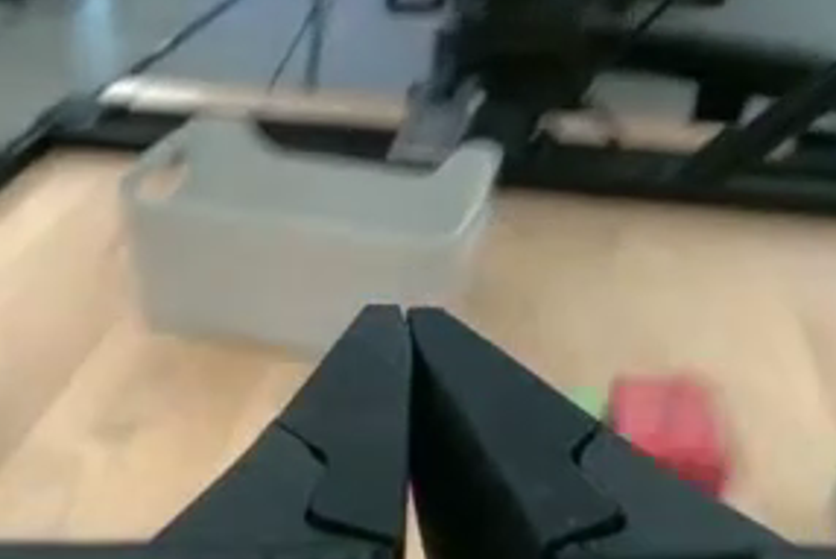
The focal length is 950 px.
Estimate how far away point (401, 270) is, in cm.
46.6
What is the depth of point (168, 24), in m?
4.263
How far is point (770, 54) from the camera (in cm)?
83.0
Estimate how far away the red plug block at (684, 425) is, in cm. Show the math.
True size ≈ 5.8 cm
Opposite edges: (619, 380), (729, 456)
Size in pixels = sqrt((729 - 619)^2 + (456 - 380)^2) = 134 px
Depth = focal length * true size / size in pixels = 950 * 5.8 / 134 = 41.1 cm
